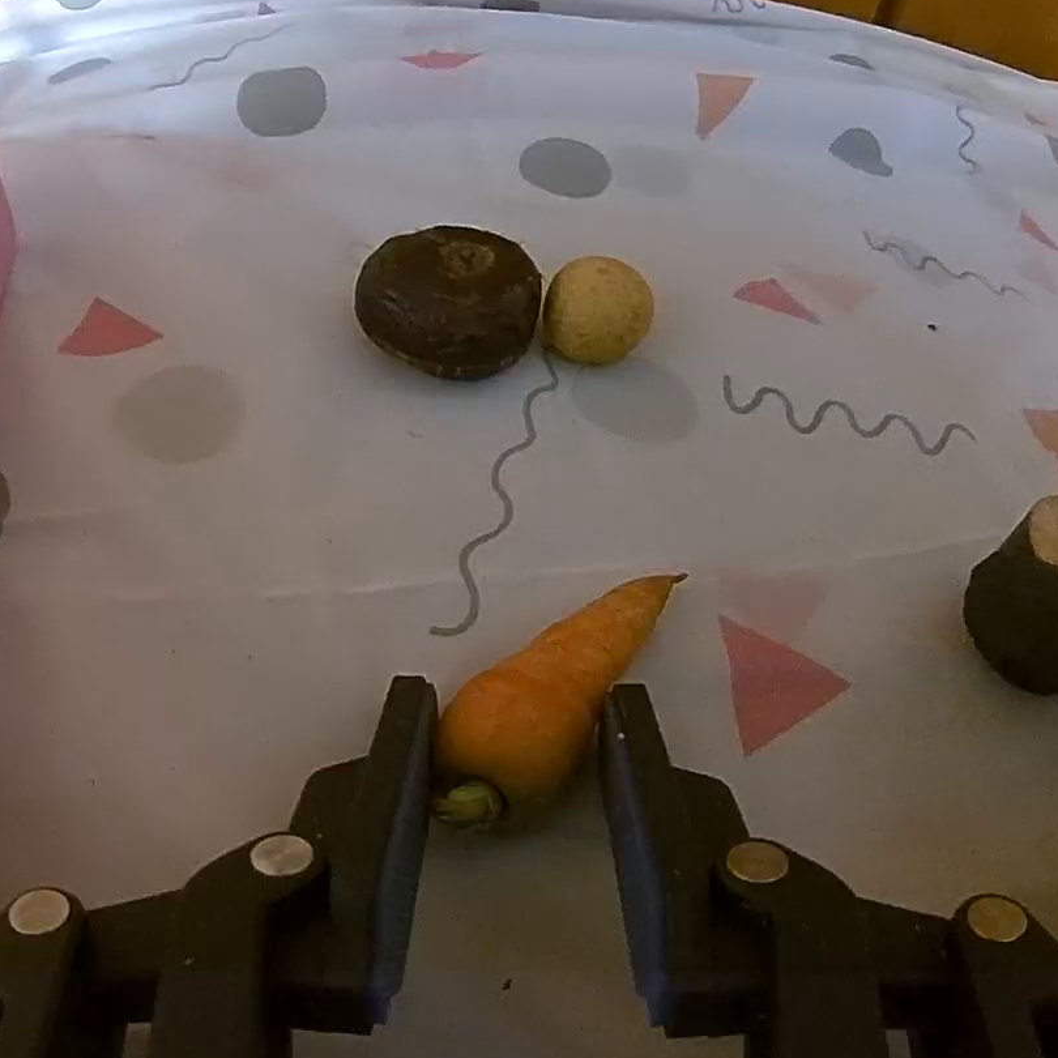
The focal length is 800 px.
[request] Does the tan ball-shaped fruit seen at (600, 310) need to move down or up in the image so that it reaches the carrot? Return JSON.
[reply] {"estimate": "down"}
[request] Suppose the dark round fruit seen at (449, 303) doesn't move. Would the carrot have to travel farther from the camera or closer to the camera to reach it? Return JSON.
[reply] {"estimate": "farther"}
[request] If the tan ball-shaped fruit seen at (600, 310) were pushed to the carrot, would it move closer to the viewer or farther from the viewer? Return JSON.
[reply] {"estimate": "closer"}
[request] Is the dark round fruit seen at (449, 303) down or up from the carrot, going by the image? Return JSON.
[reply] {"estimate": "up"}
[request] For grasp planning: is the width of the tan ball-shaped fruit seen at (600, 310) more than 40 millimetres? Return JSON.
[reply] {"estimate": false}
